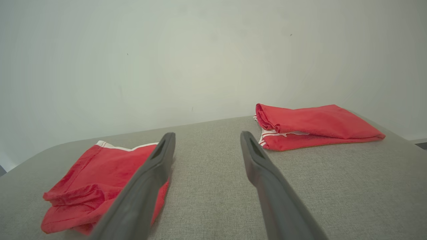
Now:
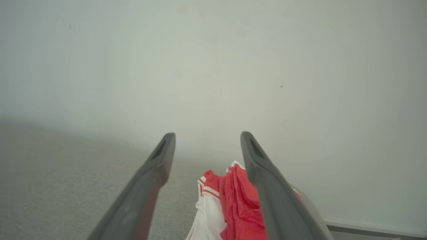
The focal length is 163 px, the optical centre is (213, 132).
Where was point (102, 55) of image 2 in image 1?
[149, 65]
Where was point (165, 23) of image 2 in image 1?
[186, 24]
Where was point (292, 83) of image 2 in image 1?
[294, 30]
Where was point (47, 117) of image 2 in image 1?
[119, 129]
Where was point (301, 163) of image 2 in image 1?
[327, 96]
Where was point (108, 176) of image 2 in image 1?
[186, 132]
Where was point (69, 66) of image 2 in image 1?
[128, 82]
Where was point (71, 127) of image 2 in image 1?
[138, 131]
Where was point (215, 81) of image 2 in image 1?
[233, 52]
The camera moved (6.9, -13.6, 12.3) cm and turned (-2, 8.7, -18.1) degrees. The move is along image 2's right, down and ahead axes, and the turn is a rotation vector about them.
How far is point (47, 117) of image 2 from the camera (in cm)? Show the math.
Match in image 1: (119, 129)
Lens distortion: too large to triangulate
Estimated depth ≈ 54.0 cm
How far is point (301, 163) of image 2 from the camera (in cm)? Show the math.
Match in image 1: (327, 96)
Lens distortion: small
With the camera's turn undone = (327, 96) rotated by (2, -8.7, 18.1) degrees = (300, 124)
Parallax in y = 124 − 163 = -39 px
Pixels from centre = 124 − 132 = -8 px
Depth = (focal length × move down − pixels from centre × move ahead) ÷ parallax = (163 × (-13.6) − (-8) × 12.3) ÷ (-39) = (-2216.8 − (-98.4)) ÷ (-39) = -2118.4 ÷ (-39) = 54.3 cm
